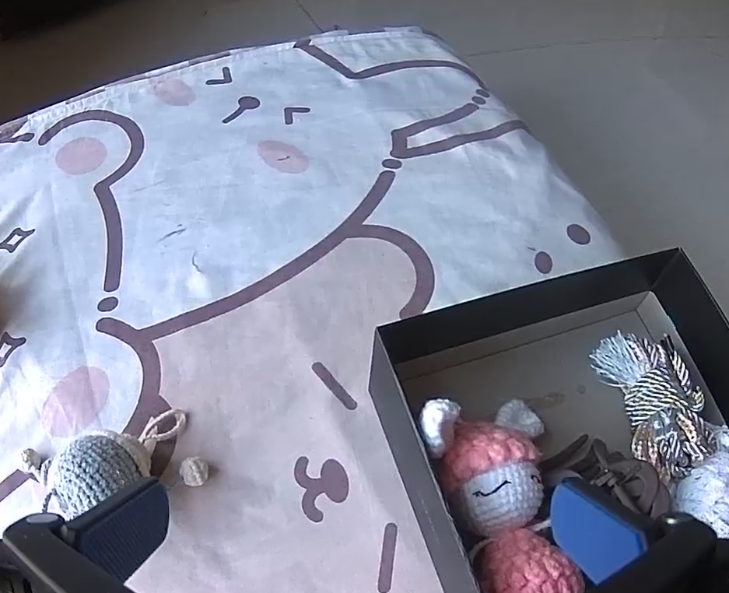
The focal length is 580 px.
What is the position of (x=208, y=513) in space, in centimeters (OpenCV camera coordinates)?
(-8.3, 11.4, 28.5)

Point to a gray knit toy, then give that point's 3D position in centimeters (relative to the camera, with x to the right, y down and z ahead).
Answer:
(93, 469), at (-12.9, 8.0, 24.6)

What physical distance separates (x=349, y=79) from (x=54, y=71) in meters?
0.617

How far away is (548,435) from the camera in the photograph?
1.023ft

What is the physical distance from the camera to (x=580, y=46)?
874 millimetres

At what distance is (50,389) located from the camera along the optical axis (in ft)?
1.048

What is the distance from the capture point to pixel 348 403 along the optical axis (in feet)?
1.060

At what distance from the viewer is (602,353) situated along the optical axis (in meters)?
0.324

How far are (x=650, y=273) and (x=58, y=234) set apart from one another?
16.12 inches

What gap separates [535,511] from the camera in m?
0.252

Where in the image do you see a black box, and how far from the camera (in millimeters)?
(722, 351), 290 millimeters

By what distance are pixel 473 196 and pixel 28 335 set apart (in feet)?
1.075

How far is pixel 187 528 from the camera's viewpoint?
27.9cm

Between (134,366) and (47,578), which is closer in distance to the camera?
(47,578)

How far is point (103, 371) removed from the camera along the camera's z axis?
0.329 metres

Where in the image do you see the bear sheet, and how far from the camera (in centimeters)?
(222, 216), 39.9 centimeters

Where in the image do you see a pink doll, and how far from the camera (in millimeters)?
(498, 481), 248 millimeters

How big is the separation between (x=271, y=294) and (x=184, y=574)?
0.582 feet

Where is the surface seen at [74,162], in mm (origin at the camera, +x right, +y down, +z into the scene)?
(-241, -117, 434)

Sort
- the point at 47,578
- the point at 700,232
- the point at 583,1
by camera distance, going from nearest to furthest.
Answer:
the point at 47,578 < the point at 700,232 < the point at 583,1

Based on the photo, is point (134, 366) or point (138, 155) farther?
point (138, 155)
